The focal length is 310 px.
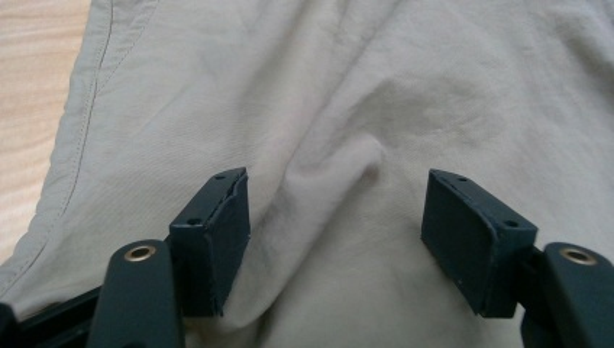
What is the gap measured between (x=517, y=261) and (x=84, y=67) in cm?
18.4

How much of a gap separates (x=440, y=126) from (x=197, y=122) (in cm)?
9.5

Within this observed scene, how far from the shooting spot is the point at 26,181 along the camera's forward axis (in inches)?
4.60

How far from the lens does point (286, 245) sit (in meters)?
0.092

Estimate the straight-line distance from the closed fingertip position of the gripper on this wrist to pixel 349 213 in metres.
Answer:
0.015

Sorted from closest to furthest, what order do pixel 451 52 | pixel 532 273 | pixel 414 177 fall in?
pixel 532 273, pixel 414 177, pixel 451 52

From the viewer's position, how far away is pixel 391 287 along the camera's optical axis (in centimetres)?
8.8

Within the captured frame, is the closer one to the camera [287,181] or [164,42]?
[287,181]

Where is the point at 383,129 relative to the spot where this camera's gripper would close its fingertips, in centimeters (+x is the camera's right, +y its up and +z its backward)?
(2.0, 2.4, -1.1)

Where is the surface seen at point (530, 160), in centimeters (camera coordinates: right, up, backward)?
(8.3, 0.5, -11.5)

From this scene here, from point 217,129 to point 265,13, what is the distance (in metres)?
0.085

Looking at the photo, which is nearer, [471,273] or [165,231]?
[471,273]

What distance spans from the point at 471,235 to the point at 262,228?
0.057m

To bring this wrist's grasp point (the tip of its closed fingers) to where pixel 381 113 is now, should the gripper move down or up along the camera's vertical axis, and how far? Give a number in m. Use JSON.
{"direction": "up", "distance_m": 0.031}

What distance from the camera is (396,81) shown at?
0.133 m

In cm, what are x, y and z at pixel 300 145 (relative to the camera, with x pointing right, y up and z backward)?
(-0.2, 1.0, -11.4)

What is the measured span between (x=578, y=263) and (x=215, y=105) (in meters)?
0.118

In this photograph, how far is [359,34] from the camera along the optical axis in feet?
0.528

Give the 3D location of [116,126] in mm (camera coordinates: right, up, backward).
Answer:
(-71, 17, -117)

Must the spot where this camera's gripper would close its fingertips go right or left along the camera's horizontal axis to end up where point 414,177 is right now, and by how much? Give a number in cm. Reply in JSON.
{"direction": "right", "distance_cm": 2.7}

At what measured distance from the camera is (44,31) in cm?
16.1

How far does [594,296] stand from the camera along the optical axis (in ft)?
0.169

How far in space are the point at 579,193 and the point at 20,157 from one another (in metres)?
0.206

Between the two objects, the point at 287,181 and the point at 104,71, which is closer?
the point at 287,181

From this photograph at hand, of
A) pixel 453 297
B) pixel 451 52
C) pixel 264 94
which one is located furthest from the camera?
pixel 451 52

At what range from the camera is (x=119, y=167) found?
100 millimetres

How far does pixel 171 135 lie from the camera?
112 millimetres
